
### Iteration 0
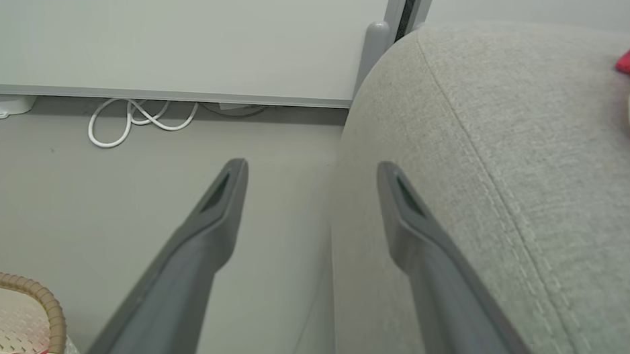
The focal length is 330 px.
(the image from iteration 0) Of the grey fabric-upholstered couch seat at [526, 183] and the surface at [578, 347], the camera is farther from the grey fabric-upholstered couch seat at [526, 183].

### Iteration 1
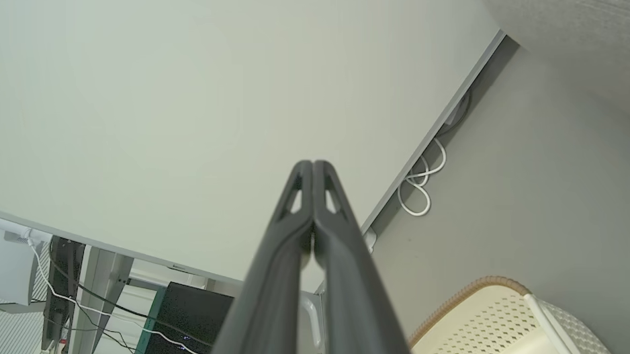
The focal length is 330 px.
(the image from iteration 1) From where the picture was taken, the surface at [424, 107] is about 749 mm away.
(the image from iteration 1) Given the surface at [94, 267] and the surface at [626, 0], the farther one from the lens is the surface at [94, 267].
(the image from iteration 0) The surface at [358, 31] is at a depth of 551 mm.
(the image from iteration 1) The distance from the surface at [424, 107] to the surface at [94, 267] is 1138 mm.
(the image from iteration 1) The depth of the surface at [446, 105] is 752 mm.
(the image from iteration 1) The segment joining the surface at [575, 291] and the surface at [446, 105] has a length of 441 mm.
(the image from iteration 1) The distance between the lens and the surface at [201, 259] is 952 mm.
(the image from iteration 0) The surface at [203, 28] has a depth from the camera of 527 mm.
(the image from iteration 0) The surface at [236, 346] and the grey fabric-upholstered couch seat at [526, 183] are 377 mm apart.
